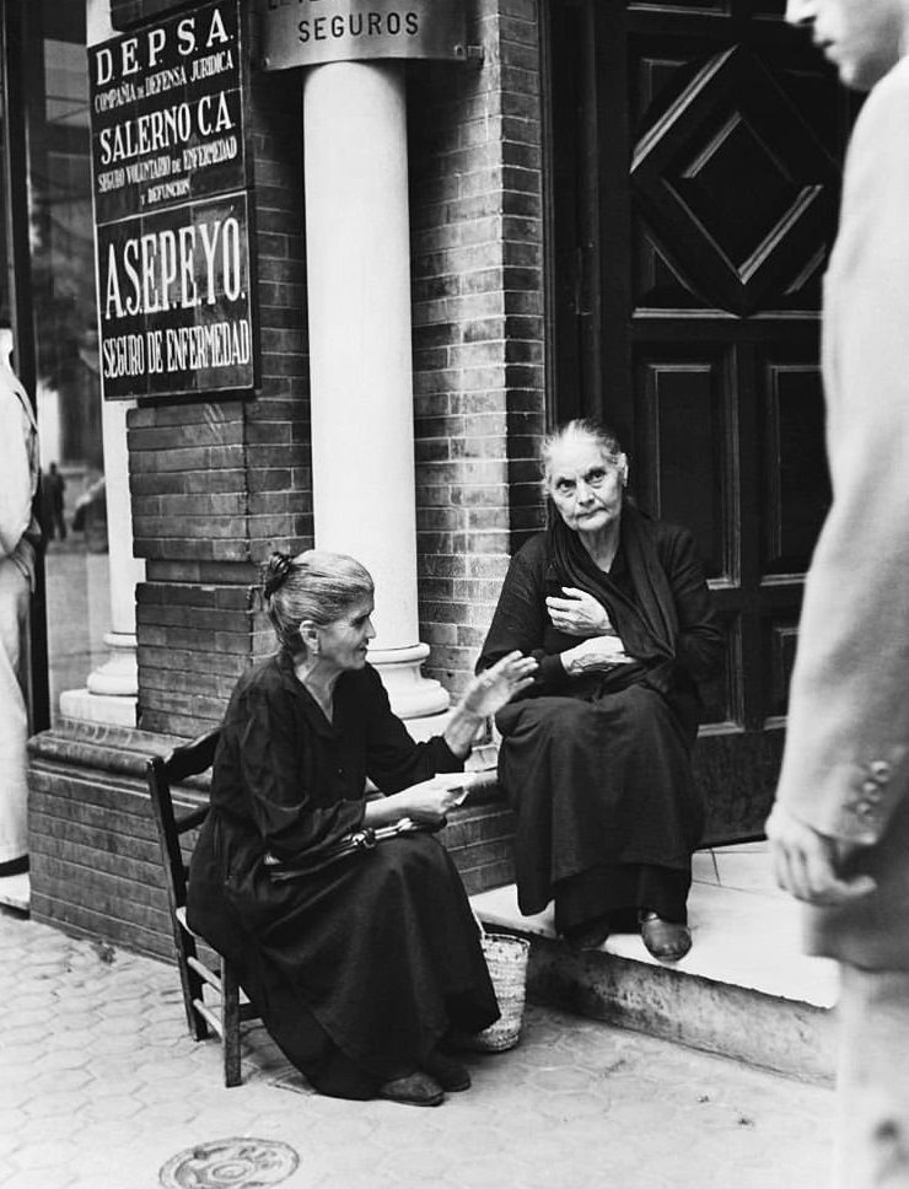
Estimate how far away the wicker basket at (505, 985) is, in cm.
476.6
